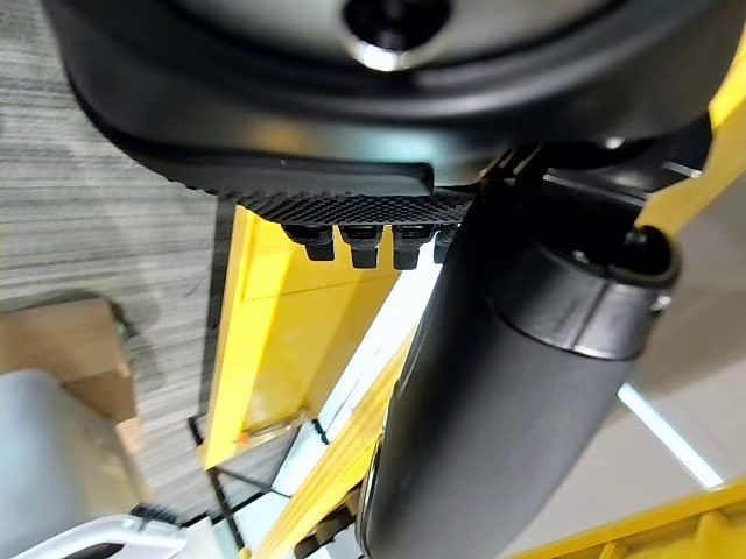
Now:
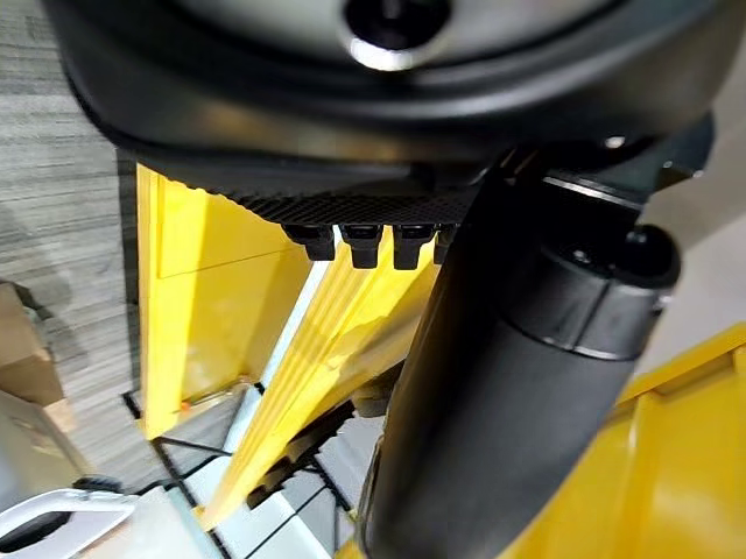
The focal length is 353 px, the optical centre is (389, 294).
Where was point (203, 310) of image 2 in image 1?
[276, 338]
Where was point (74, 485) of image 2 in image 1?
[131, 511]
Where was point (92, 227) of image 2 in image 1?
[187, 250]
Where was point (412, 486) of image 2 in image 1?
on the gripper
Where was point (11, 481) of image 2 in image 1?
[70, 502]
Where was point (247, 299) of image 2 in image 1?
[319, 331]
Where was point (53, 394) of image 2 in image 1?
[126, 411]
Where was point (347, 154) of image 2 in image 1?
on the gripper
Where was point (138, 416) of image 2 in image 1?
[199, 442]
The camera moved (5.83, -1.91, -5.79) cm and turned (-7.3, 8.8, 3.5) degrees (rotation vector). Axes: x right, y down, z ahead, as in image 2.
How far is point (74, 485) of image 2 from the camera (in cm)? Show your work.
Match in image 1: (131, 511)
Lens distortion: small
Without the rotation = (131, 511) rotated by (7.3, -8.8, -3.5) degrees = (75, 494)
Parallax in y = 494 - 485 = 9 px, too small to triangulate
Depth ≈ 53.9 cm
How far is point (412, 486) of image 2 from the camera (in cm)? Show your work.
Match in image 1: it moves with the camera, so can't triangulate
Depth ≈ 7.6 cm
